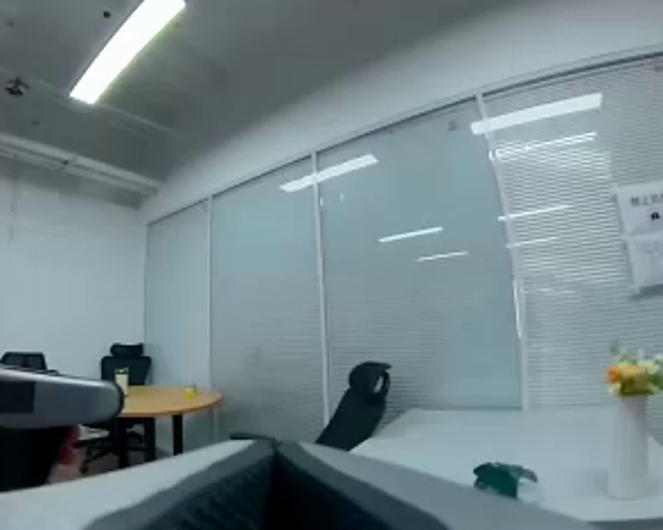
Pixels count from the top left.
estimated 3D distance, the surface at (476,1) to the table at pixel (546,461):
2.5 meters
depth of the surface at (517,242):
1.6 meters
